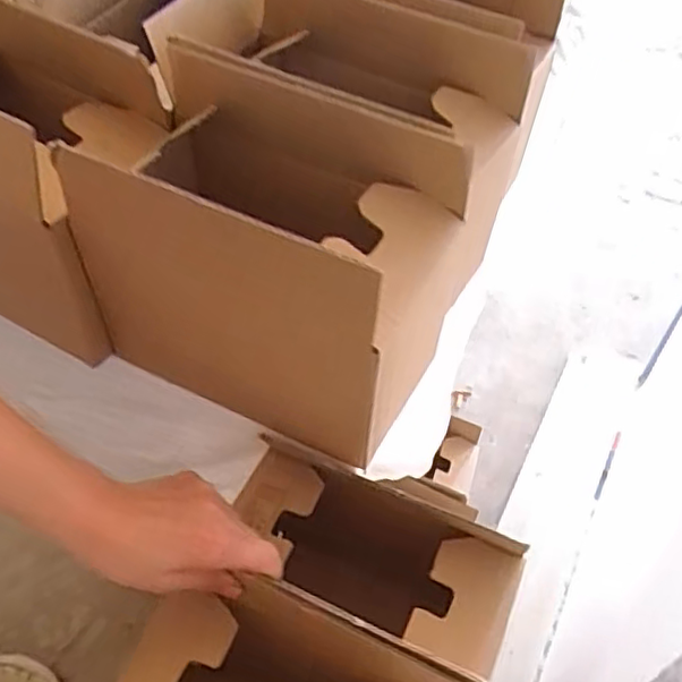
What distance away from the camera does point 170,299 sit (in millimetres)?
519

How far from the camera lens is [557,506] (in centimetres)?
124.7

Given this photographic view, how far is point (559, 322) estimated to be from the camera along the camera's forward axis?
1569 mm

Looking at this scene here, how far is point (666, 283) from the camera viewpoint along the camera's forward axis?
1673 mm

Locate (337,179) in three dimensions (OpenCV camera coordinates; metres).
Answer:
(-0.003, -0.117, 0.506)

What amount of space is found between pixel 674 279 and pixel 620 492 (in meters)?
0.658

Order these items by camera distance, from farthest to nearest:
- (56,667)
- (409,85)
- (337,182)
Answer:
(56,667) → (409,85) → (337,182)

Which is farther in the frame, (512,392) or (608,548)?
(512,392)

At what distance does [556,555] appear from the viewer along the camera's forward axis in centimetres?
117.9

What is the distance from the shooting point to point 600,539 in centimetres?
119.2

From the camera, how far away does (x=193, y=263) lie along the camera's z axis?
48.1 cm

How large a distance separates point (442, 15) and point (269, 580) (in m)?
0.422

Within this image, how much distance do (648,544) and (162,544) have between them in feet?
3.228

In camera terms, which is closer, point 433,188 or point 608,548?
point 433,188

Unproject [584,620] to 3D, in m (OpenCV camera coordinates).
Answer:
(0.384, 0.441, 1.106)

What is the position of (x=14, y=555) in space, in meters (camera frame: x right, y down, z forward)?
(-0.574, 0.377, 1.230)

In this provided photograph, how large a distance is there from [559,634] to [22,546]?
921 millimetres

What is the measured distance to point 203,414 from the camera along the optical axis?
0.596 m

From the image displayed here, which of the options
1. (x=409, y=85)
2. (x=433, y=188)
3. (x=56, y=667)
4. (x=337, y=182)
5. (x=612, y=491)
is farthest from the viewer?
(x=612, y=491)

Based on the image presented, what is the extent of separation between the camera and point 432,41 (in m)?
0.528

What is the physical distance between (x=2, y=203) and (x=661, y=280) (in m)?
1.551

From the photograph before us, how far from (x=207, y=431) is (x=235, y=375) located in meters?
0.094

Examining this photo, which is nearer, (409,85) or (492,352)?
(409,85)
